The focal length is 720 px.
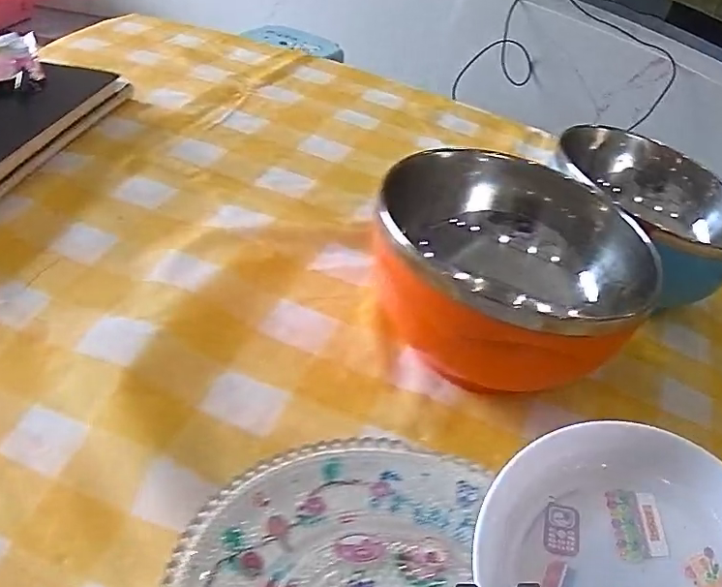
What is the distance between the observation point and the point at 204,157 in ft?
1.492

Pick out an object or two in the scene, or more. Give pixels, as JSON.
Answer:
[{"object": "orange steel-lined bowl", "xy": [502, 267]}, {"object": "blue steel-lined bowl", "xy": [661, 211]}]

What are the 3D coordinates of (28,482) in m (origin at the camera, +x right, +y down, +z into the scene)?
(-0.128, 0.064, 0.248)

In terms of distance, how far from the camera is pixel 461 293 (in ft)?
0.887

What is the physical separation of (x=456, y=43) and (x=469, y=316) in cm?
141.3

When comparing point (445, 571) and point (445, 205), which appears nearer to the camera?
point (445, 571)

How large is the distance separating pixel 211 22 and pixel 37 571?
5.563 feet

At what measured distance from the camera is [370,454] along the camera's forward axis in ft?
0.872

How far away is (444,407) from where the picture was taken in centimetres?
32.1

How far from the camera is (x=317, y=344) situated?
33.8 cm

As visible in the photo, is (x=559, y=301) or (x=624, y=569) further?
(x=559, y=301)

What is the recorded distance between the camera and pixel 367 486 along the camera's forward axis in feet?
0.846

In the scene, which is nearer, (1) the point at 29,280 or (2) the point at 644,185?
(1) the point at 29,280

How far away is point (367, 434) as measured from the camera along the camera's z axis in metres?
0.297

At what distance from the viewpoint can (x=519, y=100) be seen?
1580 mm

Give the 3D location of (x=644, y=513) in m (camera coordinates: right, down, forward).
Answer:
(0.080, 0.062, 0.188)

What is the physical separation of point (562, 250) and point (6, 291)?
27.5 cm

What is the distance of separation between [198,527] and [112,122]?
334 mm
